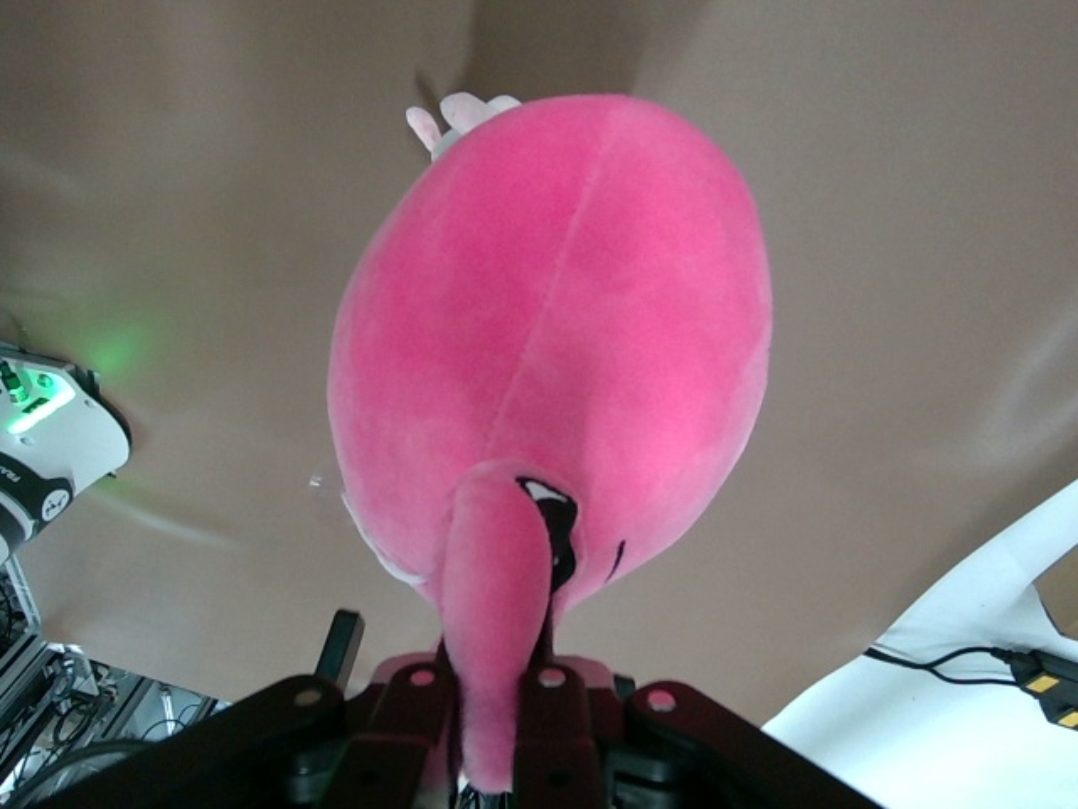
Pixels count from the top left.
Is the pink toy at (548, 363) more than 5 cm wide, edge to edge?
Yes.
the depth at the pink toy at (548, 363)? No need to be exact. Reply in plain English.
The pink toy at (548, 363) sits about 18 cm away.
